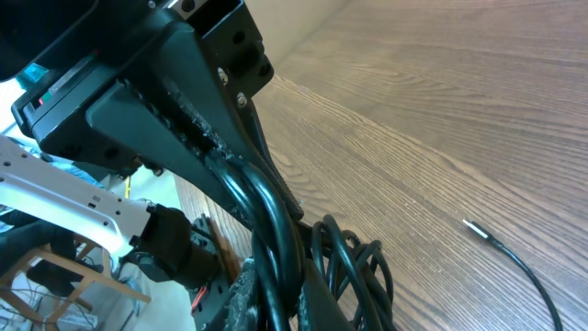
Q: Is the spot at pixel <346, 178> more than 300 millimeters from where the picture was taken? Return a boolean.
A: true
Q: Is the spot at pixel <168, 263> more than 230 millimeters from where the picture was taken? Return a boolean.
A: true
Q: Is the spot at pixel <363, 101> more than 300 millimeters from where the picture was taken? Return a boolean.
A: true
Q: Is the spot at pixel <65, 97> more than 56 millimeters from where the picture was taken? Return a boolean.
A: true
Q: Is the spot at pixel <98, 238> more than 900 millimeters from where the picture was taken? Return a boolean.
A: false
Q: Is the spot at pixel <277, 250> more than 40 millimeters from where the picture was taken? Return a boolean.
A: true
